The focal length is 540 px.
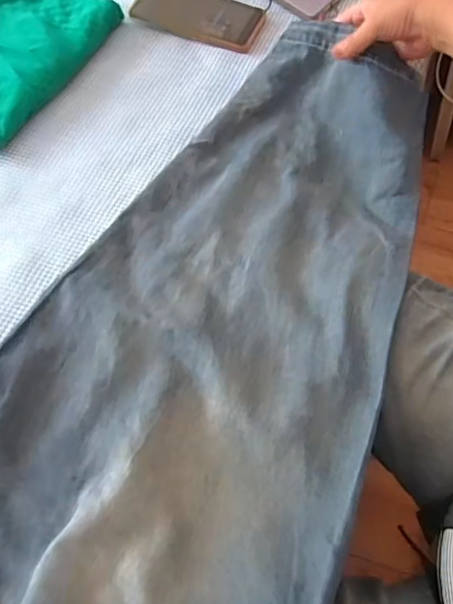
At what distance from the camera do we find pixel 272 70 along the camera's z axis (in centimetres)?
62.3

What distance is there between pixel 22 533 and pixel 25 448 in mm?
63

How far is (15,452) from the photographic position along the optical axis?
47.1 cm

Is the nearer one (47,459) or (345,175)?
(47,459)

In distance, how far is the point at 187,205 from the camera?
592mm

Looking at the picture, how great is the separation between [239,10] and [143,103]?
0.624 feet

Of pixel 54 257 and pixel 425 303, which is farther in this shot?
pixel 54 257

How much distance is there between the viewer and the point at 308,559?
1.363 ft

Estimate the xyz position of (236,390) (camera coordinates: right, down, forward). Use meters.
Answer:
(0.013, 0.076, 0.481)

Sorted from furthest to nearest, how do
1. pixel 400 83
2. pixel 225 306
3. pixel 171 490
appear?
pixel 400 83
pixel 225 306
pixel 171 490

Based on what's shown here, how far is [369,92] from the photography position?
1.886 ft

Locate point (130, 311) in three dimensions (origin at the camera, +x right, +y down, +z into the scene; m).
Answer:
(-0.081, 0.007, 0.509)

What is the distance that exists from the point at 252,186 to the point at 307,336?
7.26 inches

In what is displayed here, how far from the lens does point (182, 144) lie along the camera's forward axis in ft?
2.03

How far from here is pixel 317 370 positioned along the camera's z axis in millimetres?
473

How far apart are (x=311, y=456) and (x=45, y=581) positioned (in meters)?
0.21

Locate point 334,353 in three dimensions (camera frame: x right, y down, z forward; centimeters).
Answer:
(9.8, 4.5, 47.0)

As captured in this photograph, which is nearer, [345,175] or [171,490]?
[171,490]

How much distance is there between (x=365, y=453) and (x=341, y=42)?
0.43 metres

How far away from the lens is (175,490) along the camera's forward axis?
0.45 metres

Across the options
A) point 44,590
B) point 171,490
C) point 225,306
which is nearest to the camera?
point 44,590

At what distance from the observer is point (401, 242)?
0.52 meters

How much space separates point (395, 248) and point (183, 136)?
27.4cm
